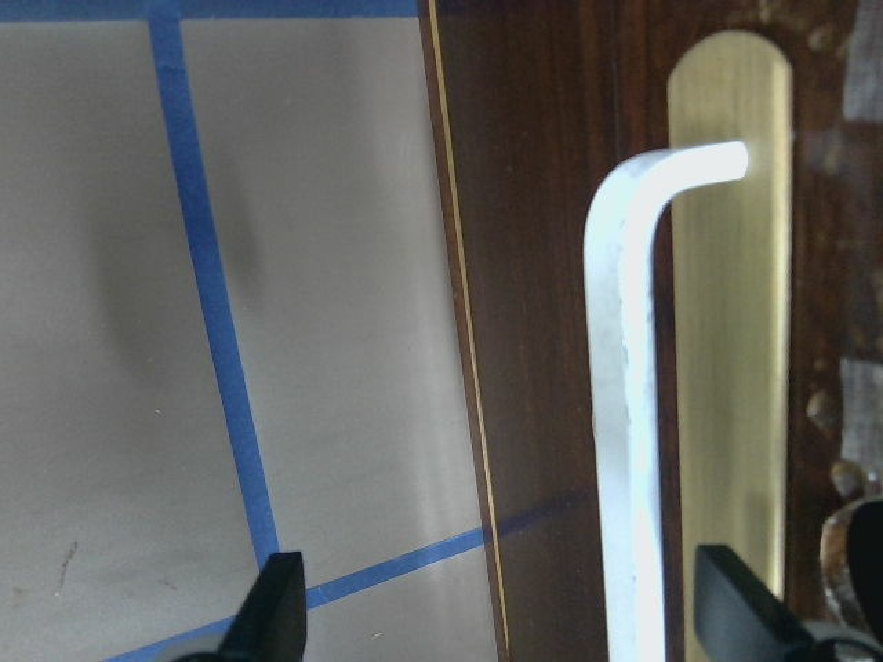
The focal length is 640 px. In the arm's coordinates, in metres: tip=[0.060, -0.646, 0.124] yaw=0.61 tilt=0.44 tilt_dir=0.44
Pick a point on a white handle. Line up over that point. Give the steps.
White handle: pixel (636, 192)
Going straight down, the gripper lands at: (349, 420)
Error right in the picture ≈ 0.013 m
Error up in the picture ≈ 0.090 m
Picture right, in the arm's axes = (cos(yaw), sin(yaw)) = (cos(0.61), sin(0.61)) = (0.820, 0.573)
Picture up, in the arm's axes = (-sin(yaw), cos(yaw)) = (-0.573, 0.820)
Move = error right · picture right + error up · picture up = 0.013 · (0.820, 0.573) + 0.090 · (-0.573, 0.820) = (-0.041, 0.081) m
Target = tip + move = (0.060, -0.646) + (-0.041, 0.081) = (0.019, -0.565) m
Distance to move = √((-0.041)² + 0.081²) = 0.091 m
Lined up before moving (within 0.02 m)? 0.091 ≥ 0.02, so no
